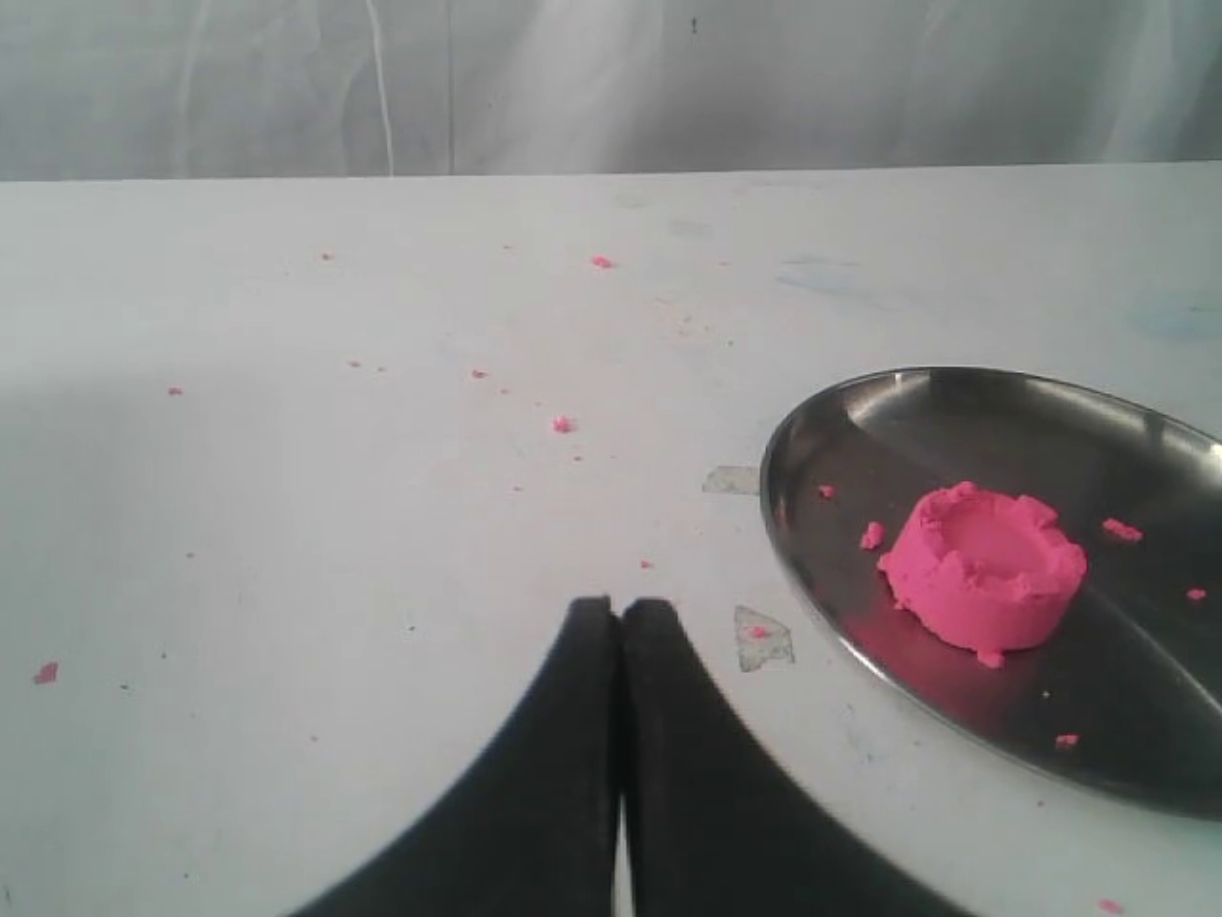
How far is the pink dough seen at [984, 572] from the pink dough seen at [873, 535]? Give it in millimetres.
57 millimetres

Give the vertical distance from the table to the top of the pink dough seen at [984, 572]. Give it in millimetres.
32 millimetres

